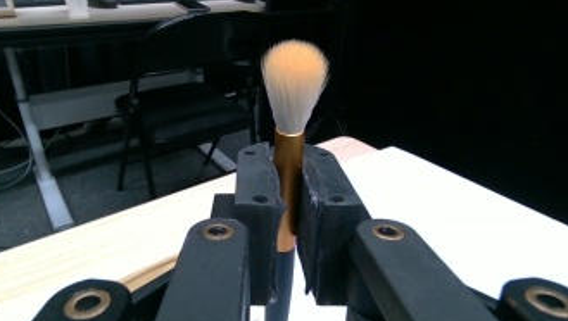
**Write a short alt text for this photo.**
A black robotic gripper holds a makeup brush upright above a light-coloured table.

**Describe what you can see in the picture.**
Your black gripper is holding a soft-bristled makeup brush with a gold-coloured ferrule over a pale tabletop, with a black folding chair and a desk in the background.

**Find the depth of the makeup brush at pixel column 290, row 145.**
3.9 inches

**How much extra distance from the camera does pixel column 448, row 66 have compared with pixel column 259, row 187?**
41.9 inches

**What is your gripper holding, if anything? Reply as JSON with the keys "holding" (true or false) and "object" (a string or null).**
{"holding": true, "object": "makeup brush"}

